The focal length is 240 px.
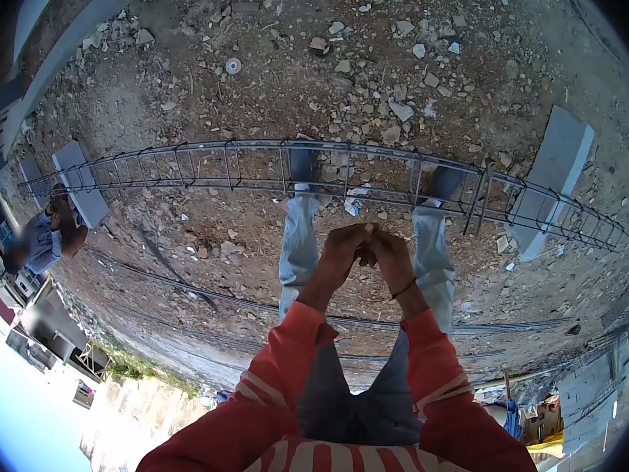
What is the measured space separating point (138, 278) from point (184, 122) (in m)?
2.019

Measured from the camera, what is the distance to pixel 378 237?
421mm

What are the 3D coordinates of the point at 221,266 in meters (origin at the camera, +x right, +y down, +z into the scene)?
(-0.586, 0.195, 1.446)

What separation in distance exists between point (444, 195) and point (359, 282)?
2.141 feet

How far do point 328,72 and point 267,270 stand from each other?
41.99 inches

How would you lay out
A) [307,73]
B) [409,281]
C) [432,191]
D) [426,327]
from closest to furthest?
[426,327] < [409,281] < [307,73] < [432,191]

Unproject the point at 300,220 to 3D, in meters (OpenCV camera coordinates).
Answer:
(-0.044, -0.047, 0.752)

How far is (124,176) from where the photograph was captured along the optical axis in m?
1.055

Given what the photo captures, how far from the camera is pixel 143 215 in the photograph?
1272mm

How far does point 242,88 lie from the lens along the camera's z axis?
2.309ft

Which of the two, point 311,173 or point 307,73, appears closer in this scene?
point 307,73

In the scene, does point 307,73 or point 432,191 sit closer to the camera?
point 307,73

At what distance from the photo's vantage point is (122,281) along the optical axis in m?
2.234

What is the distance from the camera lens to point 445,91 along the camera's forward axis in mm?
590

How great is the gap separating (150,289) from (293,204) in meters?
2.206

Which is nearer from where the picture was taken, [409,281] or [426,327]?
[426,327]

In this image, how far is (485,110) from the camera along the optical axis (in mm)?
591

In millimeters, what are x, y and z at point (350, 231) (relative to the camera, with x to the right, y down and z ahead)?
(65, -8, 432)

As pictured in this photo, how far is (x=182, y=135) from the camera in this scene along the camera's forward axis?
850 mm

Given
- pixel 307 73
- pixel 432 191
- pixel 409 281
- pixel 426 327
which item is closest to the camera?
pixel 426 327

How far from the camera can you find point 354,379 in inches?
98.24

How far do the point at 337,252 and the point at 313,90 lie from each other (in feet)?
1.870

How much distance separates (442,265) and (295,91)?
68.6 cm
